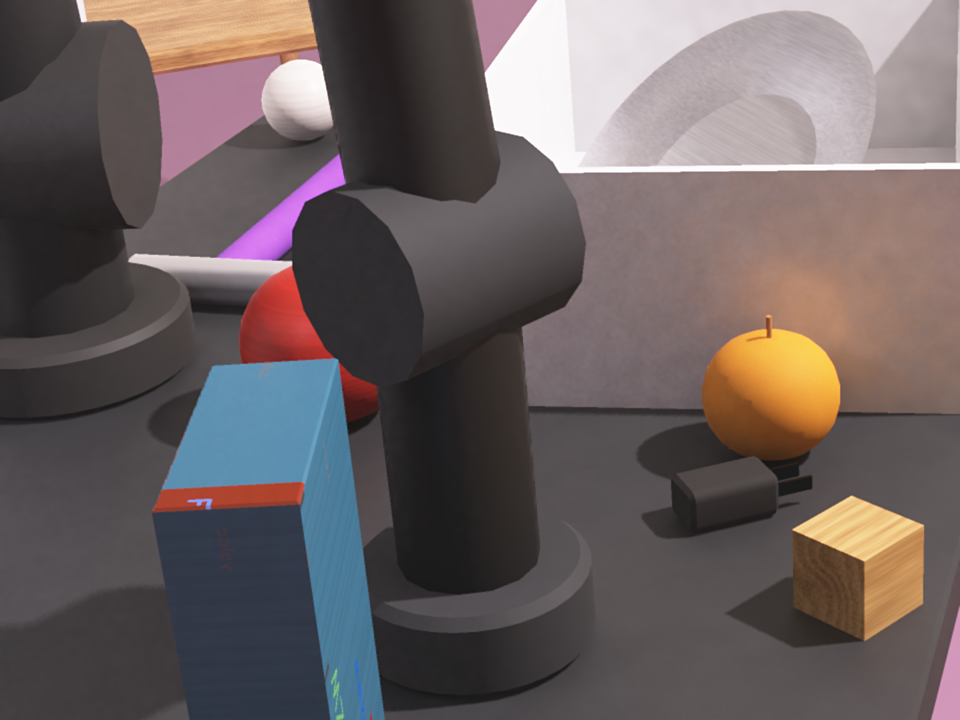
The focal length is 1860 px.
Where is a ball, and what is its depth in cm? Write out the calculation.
Position in the image: (297, 101)
Opposite edges: (287, 63), (302, 140)
Size in the image = sqrt((302 - 287)^2 + (140 - 63)^2) = 78 px
Actual size: about 5.5 cm
Distance = focal length * actual size / size in the image = 1860 * 5.5 / 78 = 131.2 cm
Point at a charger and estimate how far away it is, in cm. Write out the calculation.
Position in the image: (733, 492)
Opposite edges: (672, 506), (808, 475)
Size in the image = sqrt((808 - 672)^2 + (506 - 475)^2) = 139 px
Actual size: about 6.0 cm
Distance = focal length * actual size / size in the image = 1860 * 6.0 / 139 = 80.3 cm
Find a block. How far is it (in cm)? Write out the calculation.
Position in the image: (858, 567)
Opposite edges: (858, 499), (858, 637)
Size in the image = 637 - 499 = 138 px
Actual size: about 5.5 cm
Distance = focal length * actual size / size in the image = 1860 * 5.5 / 138 = 74.1 cm
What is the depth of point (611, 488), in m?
0.824
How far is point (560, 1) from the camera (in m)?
1.186
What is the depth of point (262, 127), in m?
1.366
